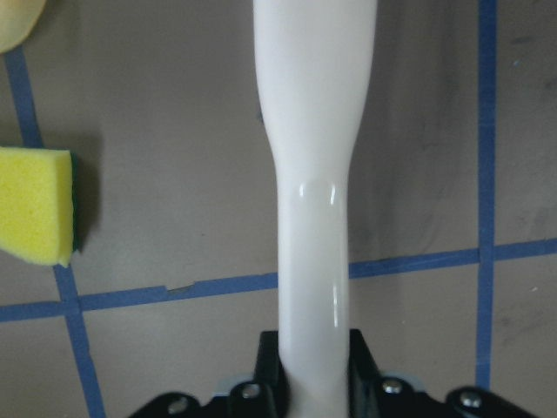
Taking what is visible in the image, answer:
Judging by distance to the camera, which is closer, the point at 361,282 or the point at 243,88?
the point at 243,88

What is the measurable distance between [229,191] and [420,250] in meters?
0.12

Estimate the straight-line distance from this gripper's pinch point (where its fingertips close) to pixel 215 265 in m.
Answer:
0.09

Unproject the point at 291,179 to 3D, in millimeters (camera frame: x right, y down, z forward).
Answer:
(3, -9, 138)

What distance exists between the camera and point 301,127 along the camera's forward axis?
136 mm

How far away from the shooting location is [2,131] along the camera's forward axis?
207mm

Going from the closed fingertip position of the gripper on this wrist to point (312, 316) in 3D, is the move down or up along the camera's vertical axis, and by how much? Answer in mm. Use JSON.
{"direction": "up", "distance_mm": 23}

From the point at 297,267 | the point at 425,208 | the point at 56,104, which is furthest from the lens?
the point at 425,208

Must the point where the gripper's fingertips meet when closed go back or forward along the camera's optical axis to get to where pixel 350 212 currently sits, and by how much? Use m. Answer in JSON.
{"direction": "forward", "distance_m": 0.070}

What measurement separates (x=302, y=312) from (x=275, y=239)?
0.322 ft

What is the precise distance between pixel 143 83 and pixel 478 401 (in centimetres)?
19.6

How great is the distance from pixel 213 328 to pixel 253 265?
0.154 ft

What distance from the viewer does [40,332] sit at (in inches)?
9.18

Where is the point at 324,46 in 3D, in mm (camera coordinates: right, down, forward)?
(13, -52, 132)

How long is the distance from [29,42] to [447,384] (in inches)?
12.28

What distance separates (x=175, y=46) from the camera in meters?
0.20

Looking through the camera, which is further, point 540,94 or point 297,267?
point 540,94

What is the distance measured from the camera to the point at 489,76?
0.714ft

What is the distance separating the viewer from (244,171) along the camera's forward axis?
0.22 meters

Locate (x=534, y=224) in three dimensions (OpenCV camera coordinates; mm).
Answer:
(150, 11, 240)

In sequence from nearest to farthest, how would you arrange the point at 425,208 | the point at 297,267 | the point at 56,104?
the point at 297,267 < the point at 56,104 < the point at 425,208

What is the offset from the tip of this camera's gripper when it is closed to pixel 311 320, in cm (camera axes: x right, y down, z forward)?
(-0.2, -2.2, -2.5)

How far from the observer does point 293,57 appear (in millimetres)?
133

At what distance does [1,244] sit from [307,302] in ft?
0.50

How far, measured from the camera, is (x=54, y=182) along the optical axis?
188mm

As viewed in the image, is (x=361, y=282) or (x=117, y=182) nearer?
(x=117, y=182)

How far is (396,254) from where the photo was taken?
23.8 centimetres
